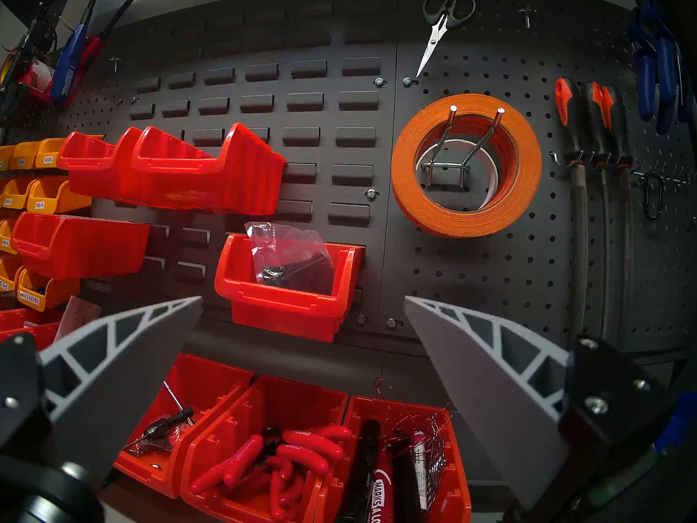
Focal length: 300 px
Input: Which image direction, left or right, takes a centred tool toward the orange tape roll?
Output: Right
Input: With x increasing rightward, is the step dx from the image centre to the orange tape roll positive?
Output: Yes
Input: Would an on-camera flash light the orange tape roll more strongly than the scissors?
Output: Yes
